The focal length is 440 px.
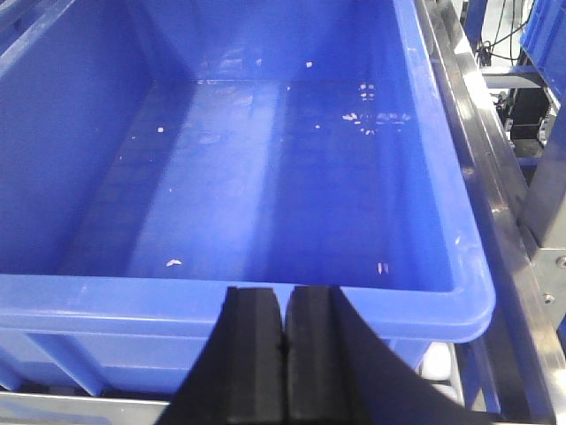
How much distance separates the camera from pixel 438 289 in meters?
0.232

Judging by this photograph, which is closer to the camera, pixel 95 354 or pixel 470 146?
pixel 95 354

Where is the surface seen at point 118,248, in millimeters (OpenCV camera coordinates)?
(-166, 49, 437)

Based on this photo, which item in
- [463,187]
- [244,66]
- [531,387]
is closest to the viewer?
[463,187]

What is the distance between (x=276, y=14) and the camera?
1.865 ft

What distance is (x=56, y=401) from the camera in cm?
32.5

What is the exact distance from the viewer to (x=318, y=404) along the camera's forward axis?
0.249ft

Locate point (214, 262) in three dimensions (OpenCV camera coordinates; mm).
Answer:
(-68, 61, 420)

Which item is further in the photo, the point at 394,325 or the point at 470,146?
the point at 470,146

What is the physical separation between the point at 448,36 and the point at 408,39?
0.426 metres

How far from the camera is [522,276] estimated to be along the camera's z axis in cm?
37.4

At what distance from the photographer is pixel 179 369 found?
27.9 centimetres

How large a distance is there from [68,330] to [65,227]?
0.257 meters

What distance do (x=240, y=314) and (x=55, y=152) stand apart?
386mm

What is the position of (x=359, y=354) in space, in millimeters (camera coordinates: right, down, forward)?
(14, 29, 82)

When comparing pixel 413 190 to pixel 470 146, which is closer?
pixel 413 190

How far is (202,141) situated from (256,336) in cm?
47.9

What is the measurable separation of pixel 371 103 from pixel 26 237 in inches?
16.81

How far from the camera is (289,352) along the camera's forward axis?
0.287 ft

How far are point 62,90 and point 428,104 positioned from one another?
0.341m

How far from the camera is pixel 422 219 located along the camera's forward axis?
0.883 feet

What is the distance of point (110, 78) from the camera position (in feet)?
1.707

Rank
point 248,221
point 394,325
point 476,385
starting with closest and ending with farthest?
point 394,325 → point 476,385 → point 248,221
